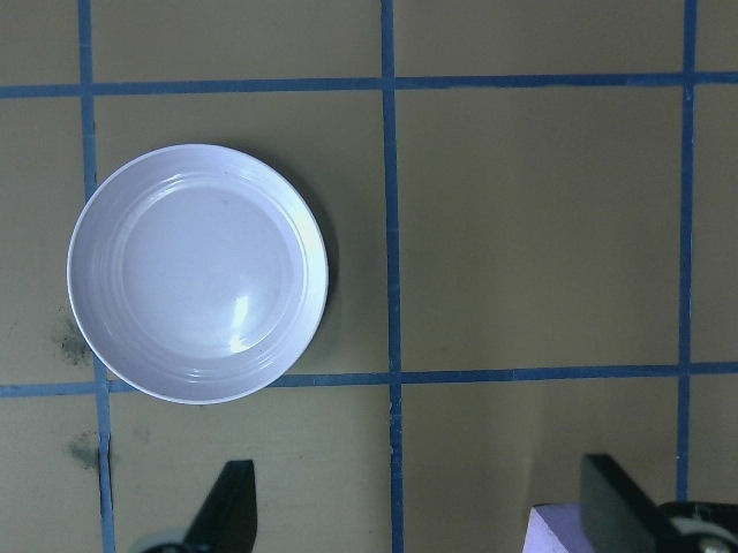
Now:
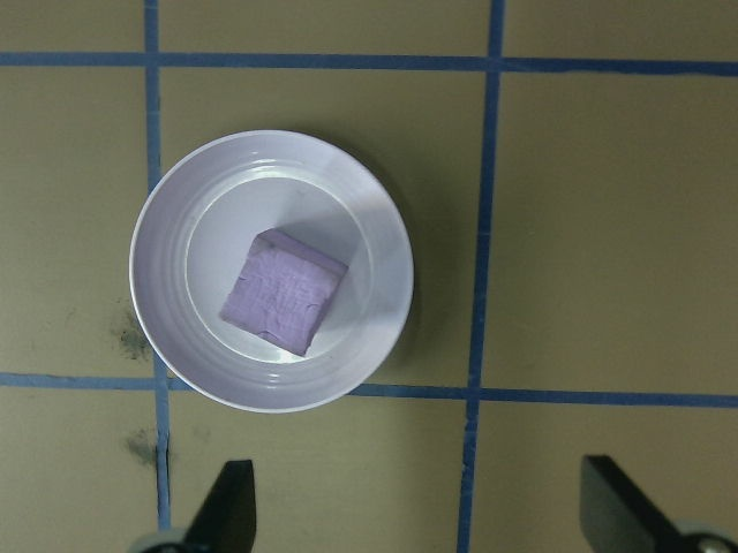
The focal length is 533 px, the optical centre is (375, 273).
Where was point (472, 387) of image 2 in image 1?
[393, 372]
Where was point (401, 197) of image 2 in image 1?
[317, 201]
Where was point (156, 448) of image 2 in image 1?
[98, 451]
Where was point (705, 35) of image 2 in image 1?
[567, 50]
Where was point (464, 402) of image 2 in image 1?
[387, 387]
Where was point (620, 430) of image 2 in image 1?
[531, 403]
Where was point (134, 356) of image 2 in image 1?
[75, 361]
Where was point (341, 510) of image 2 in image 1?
[278, 500]
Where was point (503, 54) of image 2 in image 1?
[395, 74]
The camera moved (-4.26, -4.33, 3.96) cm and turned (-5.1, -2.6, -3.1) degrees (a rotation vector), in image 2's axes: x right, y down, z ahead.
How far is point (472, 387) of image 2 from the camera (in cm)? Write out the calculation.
Same point in image 1: (393, 372)
Lens distortion: small
With the camera's turn undone = (393, 372) rotated by (5.1, 2.6, 3.1) degrees = (413, 325)
Disparity in y = 325 - 387 = -62 px
Pixels from centre = 325 - 273 = 52 px
Depth = (focal length * move down - pixels from centre * move ahead) / disparity = (533 * (-4.33) - 52 * 3.96) / (-62) = (-2307.89 - 205.92) / (-62) = -2513.81 / (-62) = 40.5 cm
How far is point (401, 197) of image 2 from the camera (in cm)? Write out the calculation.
Same point in image 1: (317, 201)
Lens distortion: small
With the camera's turn undone = (317, 201) rotated by (5.1, 2.6, 3.1) degrees = (346, 150)
Disparity in x = 346 - 401 = -55 px
Pixels from centre = 346 - 375 = -29 px
Depth = (focal length * move right - pixels from centre * move ahead) / disparity = (533 * (-4.26) - (-29) * 3.96) / (-55) = (-2270.58 - (-114.84)) / (-55) = -2155.74 / (-55) = 39.2 cm
